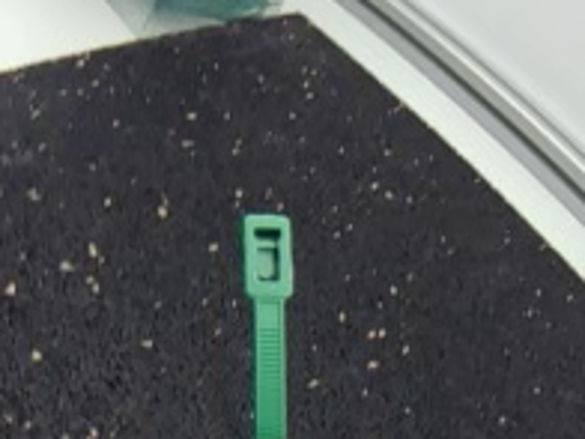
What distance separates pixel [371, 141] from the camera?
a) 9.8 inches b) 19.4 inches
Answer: b
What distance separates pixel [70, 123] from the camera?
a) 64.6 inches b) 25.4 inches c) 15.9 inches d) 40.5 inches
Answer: c
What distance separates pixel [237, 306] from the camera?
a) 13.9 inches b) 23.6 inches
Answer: a
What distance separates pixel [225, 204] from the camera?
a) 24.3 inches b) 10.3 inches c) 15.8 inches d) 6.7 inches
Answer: c
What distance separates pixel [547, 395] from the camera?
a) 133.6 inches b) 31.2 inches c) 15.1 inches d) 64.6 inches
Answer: c
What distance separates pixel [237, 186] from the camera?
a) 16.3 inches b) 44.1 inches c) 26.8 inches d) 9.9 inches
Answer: a
